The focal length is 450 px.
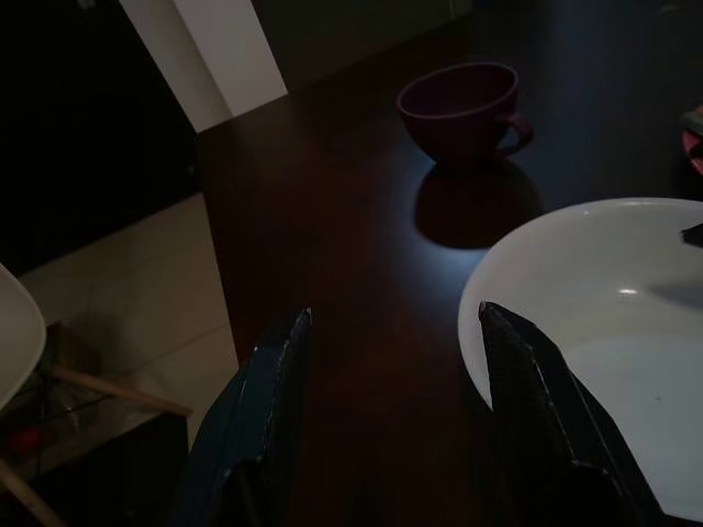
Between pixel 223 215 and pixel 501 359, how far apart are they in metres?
0.395

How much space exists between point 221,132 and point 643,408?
576mm

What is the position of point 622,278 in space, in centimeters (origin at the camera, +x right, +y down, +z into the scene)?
(14.2, 0.8, 23.6)

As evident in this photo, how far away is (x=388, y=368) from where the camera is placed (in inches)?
10.16

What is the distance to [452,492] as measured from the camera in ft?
0.665

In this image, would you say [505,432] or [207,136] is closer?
[505,432]

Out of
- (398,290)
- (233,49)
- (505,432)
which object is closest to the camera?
(505,432)

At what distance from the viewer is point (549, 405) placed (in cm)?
7.6

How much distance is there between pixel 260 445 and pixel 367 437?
6.99 inches

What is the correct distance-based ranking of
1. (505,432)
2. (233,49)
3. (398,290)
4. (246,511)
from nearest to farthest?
(246,511), (505,432), (398,290), (233,49)

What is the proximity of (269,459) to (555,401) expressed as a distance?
0.158ft

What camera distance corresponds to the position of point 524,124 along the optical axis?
0.326m

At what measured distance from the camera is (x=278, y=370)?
8.2cm

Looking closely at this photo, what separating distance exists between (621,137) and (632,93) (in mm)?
71

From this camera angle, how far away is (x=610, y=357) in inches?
8.64

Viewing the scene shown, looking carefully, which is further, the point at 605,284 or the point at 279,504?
the point at 605,284

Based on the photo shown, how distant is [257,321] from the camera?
0.326 m

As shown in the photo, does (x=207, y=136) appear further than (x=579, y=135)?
Yes

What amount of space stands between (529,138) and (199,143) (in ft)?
1.480

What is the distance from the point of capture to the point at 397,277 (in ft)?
1.033

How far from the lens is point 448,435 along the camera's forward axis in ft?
0.721

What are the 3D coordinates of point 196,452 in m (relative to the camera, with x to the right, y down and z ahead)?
(-0.024, 0.029, 0.068)

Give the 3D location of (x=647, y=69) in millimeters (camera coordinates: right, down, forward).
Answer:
(267, -176, 406)
